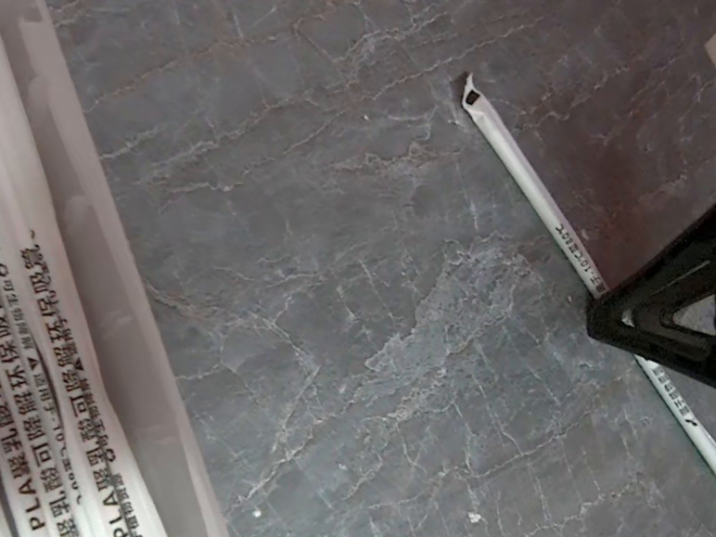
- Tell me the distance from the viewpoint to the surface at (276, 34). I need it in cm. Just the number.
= 26.6
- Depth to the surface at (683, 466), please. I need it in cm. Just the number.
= 33.1
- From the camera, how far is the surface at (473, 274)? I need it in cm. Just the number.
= 29.1
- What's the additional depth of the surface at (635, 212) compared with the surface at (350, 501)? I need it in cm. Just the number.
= 12.0
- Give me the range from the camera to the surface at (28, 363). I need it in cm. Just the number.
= 17.6
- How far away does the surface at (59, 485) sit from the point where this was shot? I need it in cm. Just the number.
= 16.9
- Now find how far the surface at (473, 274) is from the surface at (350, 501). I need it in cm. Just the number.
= 10.9
